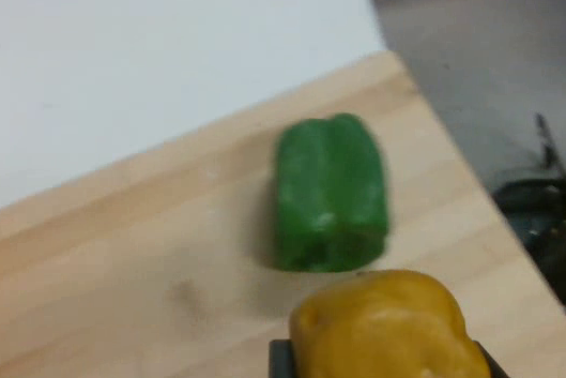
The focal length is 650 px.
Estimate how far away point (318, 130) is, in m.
0.361
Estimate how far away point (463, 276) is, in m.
0.391
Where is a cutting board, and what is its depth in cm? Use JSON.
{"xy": [120, 292], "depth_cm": 38.6}
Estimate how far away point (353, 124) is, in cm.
36.3
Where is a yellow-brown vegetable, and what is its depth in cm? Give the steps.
Pixel: (393, 373)
Edges: (299, 377), (487, 368)
Span in the image = sqrt((487 - 299)^2 + (377 - 368)^2) = 188 px
Physical span: about 4.3 cm
Depth = focal length * physical span / span in the image = 650 * 4.3 / 188 = 14.9 cm
